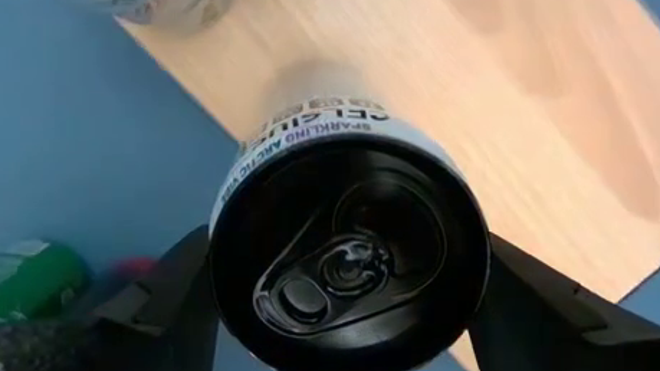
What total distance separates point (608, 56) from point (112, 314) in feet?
0.860

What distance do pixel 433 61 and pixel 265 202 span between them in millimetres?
175

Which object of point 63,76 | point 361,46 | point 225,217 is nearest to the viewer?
point 225,217

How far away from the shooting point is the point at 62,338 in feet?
0.142

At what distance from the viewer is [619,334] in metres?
0.064

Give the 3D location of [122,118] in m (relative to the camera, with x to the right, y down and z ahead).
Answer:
(-0.125, -0.040, 0.272)

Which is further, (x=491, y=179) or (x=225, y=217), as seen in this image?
(x=491, y=179)

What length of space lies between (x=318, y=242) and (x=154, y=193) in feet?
0.715

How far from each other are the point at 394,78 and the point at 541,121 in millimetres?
80

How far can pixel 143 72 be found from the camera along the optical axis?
10.53 inches

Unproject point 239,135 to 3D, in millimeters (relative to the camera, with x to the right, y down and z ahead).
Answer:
(-47, -26, 241)

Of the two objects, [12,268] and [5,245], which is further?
[5,245]

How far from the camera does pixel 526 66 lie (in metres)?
0.242

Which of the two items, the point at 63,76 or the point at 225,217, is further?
the point at 63,76

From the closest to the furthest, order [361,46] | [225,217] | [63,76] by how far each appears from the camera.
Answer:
1. [225,217]
2. [361,46]
3. [63,76]

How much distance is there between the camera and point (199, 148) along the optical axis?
11.02 inches

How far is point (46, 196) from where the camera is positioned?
0.278 m

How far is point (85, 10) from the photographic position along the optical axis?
0.257 metres

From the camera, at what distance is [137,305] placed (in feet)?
0.219

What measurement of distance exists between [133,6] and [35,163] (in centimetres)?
17.0

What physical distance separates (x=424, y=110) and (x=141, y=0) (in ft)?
0.480

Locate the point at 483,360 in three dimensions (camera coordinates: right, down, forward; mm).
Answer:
(29, 33, 91)

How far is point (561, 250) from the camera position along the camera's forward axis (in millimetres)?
264
